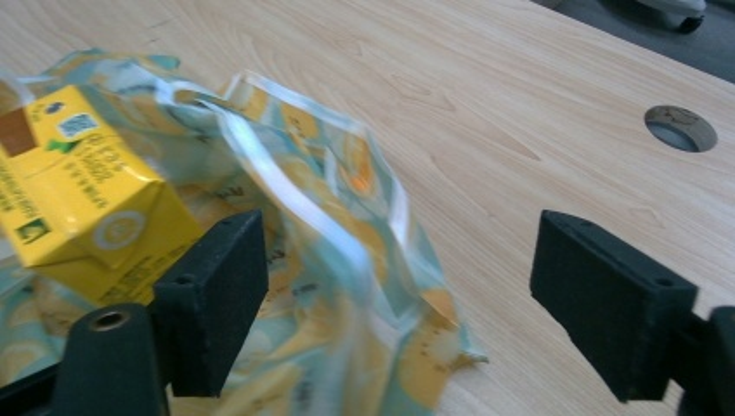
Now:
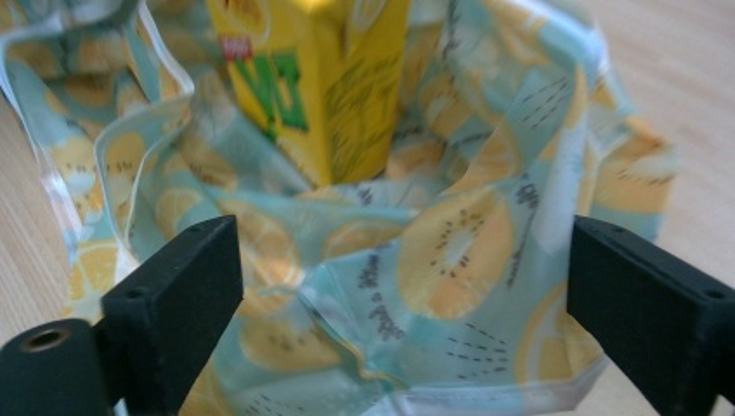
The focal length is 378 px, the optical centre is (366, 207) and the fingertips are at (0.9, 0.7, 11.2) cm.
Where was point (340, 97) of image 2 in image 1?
[129, 291]
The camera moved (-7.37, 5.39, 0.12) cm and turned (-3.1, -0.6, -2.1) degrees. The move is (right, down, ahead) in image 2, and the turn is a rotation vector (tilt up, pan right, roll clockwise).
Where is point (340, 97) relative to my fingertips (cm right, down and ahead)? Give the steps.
Same point in image 1: (129, 291)
Lens distortion: small
Without the rotation = (129, 291) rotated by (3.1, 0.6, 2.1) degrees = (134, 261)
Disparity in x = 134 − 340 = -206 px
Pixels from centre = 134 − 366 = -232 px
Depth = (focal length × move right − pixels from centre × move ahead) / disparity = (378 × (-7.37) − (-232) × 0.12) / (-206) = (-2785.86 − (-27.84)) / (-206) = -2758.02 / (-206) = 13.4 cm
Right of the camera = (x − centre x) × depth / focal length = (340 − 366) × 13.4 / 378 = -0.9 cm
Down from the camera = (y − centre y) × depth / focal length = (97 − 207) × 13.4 / 378 = -3.9 cm
Offset = (right, down, depth) − fingertips = (-0.9, -3.9, 13.4) − (0.9, 0.7, 11.2) = (-1.8, -4.6, 2.2) cm
Between the fingers? no
